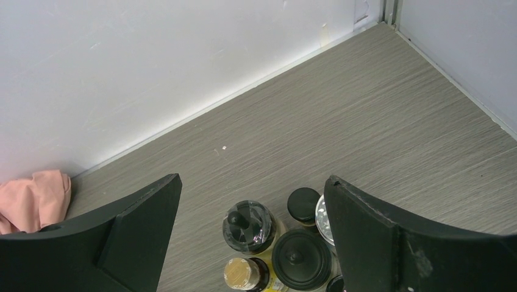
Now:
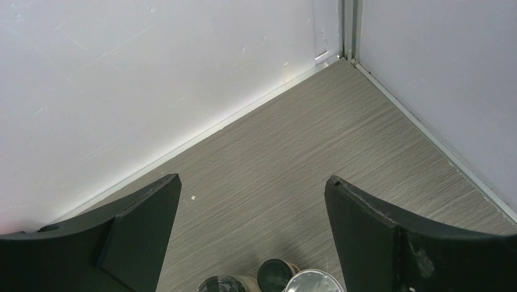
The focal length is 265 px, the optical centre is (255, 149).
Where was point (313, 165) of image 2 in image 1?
[345, 120]
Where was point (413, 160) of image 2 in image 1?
[452, 117]
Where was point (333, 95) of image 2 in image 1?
[370, 56]
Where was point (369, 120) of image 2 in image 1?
[407, 80]
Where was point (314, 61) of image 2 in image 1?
[353, 26]
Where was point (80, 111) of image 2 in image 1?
[129, 51]
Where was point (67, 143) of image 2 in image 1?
[113, 84]
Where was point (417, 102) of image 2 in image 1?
[460, 61]
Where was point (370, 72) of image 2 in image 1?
[410, 37]
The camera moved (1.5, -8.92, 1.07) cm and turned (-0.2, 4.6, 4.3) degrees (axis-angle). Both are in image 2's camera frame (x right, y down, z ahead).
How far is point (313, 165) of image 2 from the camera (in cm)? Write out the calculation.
Same point in image 1: (345, 120)
Lens distortion: small
With the camera's turn undone = (345, 120) rotated by (0.2, -4.6, -4.3) degrees = (320, 114)
Disparity in y = 114 − 165 = -51 px
Pixels from centre = 114 − 149 = -35 px
Depth = (focal length × move down − pixels from centre × move ahead) ÷ disparity = (265 × (-8.92) − (-35) × 1.07) ÷ (-51) = (-2363.8 − (-37.45)) ÷ (-51) = -2326.35 ÷ (-51) = 45.6 cm
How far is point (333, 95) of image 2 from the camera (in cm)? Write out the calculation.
Same point in image 1: (370, 56)
Lens distortion: small
With the camera's turn undone = (370, 56) rotated by (0.2, -4.6, -4.3) degrees = (339, 50)
Disparity in y = 50 − 95 = -45 px
Pixels from centre = 50 − 149 = -99 px
Depth = (focal length × move down − pixels from centre × move ahead) ÷ disparity = (265 × (-8.92) − (-99) × 1.07) ÷ (-45) = (-2363.8 − (-105.93)) ÷ (-45) = -2257.87 ÷ (-45) = 50.2 cm
